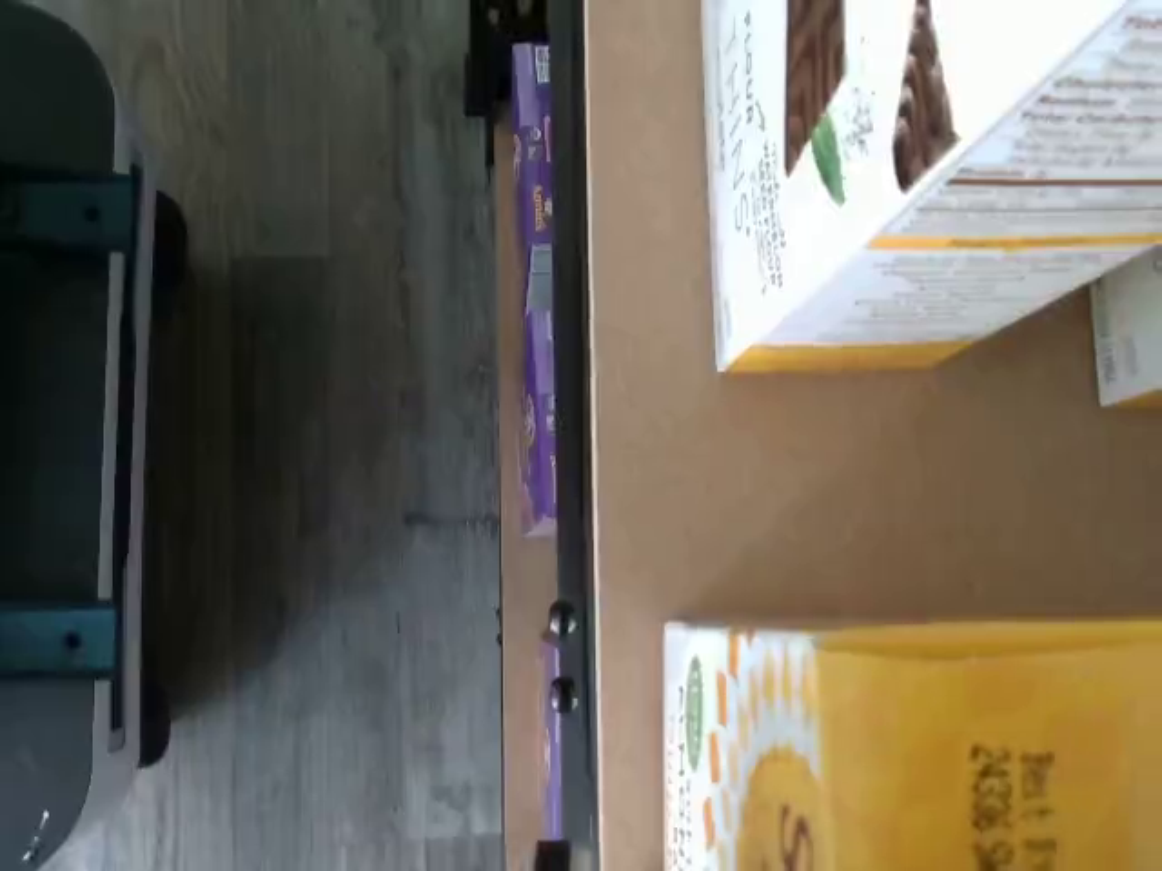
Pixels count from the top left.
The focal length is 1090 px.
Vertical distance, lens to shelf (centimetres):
25.1
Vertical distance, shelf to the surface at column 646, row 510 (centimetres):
0.0
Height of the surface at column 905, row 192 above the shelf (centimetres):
11.4
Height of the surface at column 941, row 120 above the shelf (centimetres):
12.8
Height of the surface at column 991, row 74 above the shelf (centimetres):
14.1
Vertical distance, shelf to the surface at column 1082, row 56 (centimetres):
15.3
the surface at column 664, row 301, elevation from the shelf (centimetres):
0.0
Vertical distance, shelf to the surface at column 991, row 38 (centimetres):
14.2
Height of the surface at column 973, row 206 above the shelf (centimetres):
11.2
